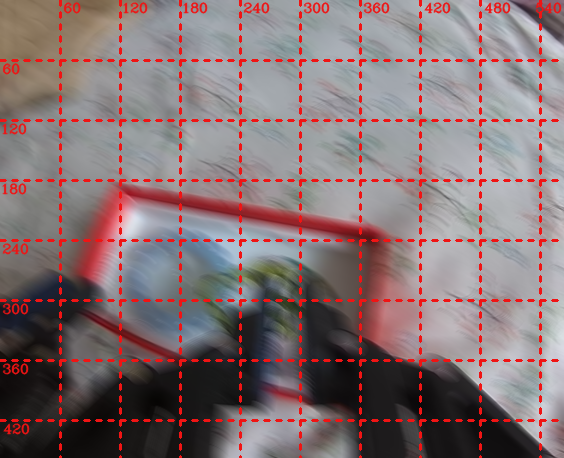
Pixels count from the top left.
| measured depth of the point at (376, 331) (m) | 0.182 |
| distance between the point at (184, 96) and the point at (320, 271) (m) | 0.236 |
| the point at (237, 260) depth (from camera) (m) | 0.179 |
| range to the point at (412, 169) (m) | 0.217 |
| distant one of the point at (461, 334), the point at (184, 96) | point at (184, 96) |
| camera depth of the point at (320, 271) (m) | 0.167 |
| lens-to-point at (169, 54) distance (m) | 0.296 |
